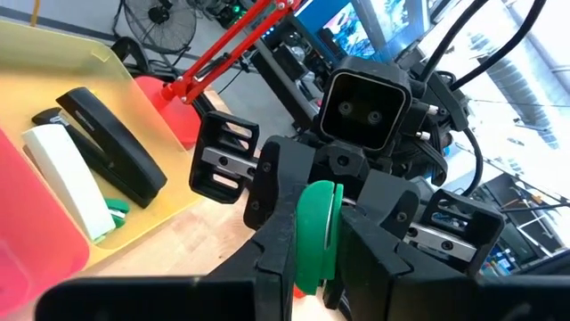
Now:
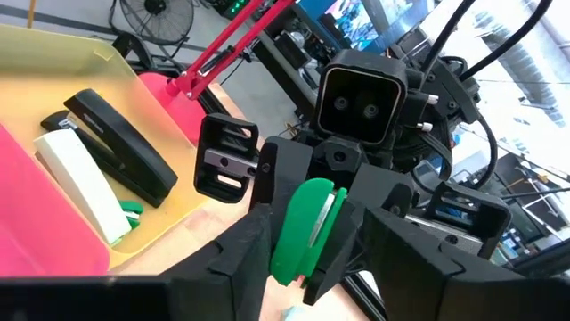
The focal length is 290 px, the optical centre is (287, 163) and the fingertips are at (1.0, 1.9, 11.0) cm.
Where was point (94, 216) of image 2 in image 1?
[78, 211]
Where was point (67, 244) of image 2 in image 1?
[46, 238]
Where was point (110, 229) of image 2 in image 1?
[93, 225]
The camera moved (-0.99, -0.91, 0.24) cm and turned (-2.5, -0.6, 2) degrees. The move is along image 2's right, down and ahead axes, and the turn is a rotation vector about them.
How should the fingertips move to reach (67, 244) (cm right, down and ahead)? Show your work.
In image 1: (46, 238)
Lens distortion: small
Corrected for the turn = (46, 238) rotated by (2.5, 0.6, -2) degrees = (56, 232)
Disparity in y = 232 - 244 = -12 px
Pixels from centre = 232 - 163 = 69 px
Depth = (focal length * move down - pixels from centre * move ahead) / disparity = (290 * (-0.91) - 69 * 0.24) / (-12) = (-263.9 - 16.56) / (-12) = -280.46 / (-12) = 23.4 cm
Right of the camera ~ -18.0 cm
Down from the camera ~ 6.6 cm
From the fingertips = (right, down, depth) - fingertips = (-18.0, 6.6, 23.4) - (1.0, 1.9, 11.0) = (-19.0, 4.7, 12.4) cm
Between the fingers? no
